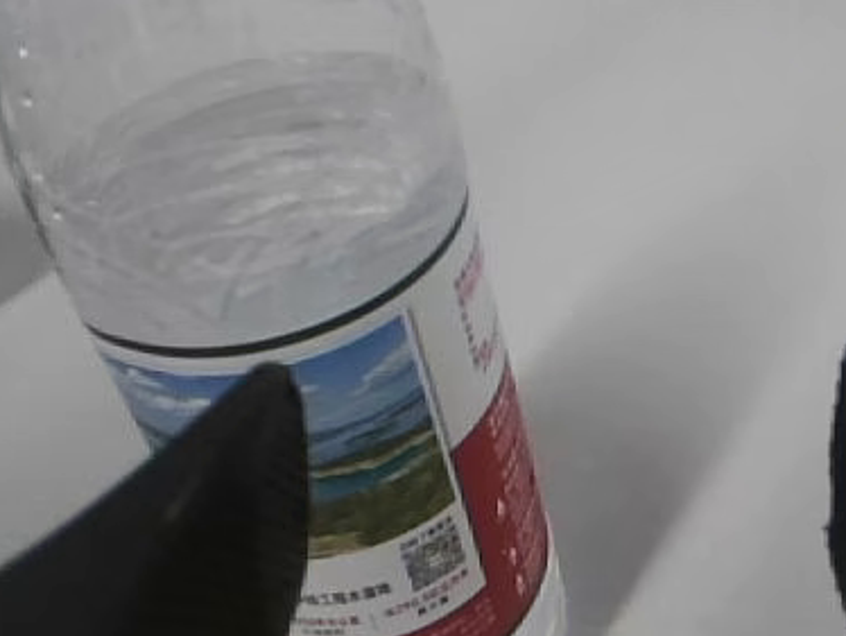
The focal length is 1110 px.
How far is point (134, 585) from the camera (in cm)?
7.8
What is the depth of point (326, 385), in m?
0.163
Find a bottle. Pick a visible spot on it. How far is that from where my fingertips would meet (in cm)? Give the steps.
Where the fingertips would meet: pixel (566, 431), depth ≈ 12.1 cm
Bottle: pixel (324, 241), depth ≈ 15.8 cm
Forward = object depth - fingertip depth = 15.8 - 12.1 = 3.7 cm
Right of the fingertips ≈ -3.5 cm
Down from the fingertips ≈ -1.9 cm
Straight-line distance = √(forward² + right² + down²) = √(3.7² + (-3.5)² + (-1.9)²) = 5.4 cm
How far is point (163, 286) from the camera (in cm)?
15.3
